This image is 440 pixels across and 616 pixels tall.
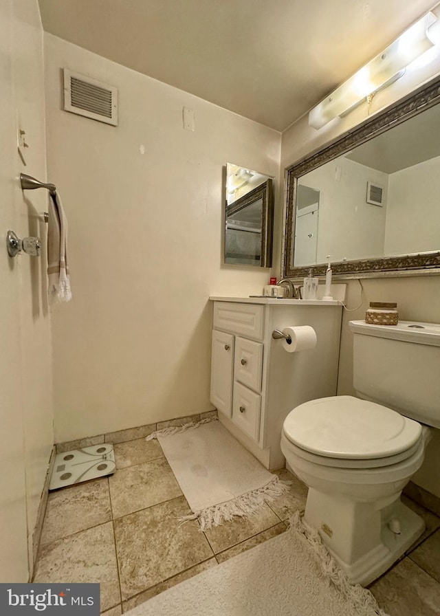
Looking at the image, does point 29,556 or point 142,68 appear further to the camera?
point 142,68

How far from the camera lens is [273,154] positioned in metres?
1.76

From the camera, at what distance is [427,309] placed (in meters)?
1.03

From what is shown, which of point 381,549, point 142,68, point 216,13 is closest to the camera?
point 381,549

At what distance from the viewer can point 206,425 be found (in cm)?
159

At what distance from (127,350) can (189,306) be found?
17.9 inches

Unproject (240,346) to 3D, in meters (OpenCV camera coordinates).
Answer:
(0.11, 0.21, 1.28)

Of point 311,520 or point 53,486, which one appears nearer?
point 311,520

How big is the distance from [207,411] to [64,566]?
3.24ft

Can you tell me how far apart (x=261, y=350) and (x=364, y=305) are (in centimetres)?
63

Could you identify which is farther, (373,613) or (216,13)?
(216,13)

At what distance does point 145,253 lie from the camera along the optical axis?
1.40m

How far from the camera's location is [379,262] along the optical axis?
1.18 meters

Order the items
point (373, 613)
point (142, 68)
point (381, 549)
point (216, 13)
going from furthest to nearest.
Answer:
point (142, 68), point (216, 13), point (381, 549), point (373, 613)

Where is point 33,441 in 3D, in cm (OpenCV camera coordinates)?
(-60, 43, 77)

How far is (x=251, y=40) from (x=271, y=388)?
1662 millimetres

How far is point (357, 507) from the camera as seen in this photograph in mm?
742

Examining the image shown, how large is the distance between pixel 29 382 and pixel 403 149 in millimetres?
1783

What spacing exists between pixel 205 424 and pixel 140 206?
143cm

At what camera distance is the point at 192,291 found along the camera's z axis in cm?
154

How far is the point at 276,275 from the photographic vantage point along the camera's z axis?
1.83 m

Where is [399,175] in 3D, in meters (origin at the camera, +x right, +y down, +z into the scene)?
(0.84, -0.62, 1.12)

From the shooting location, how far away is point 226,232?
1.62 meters
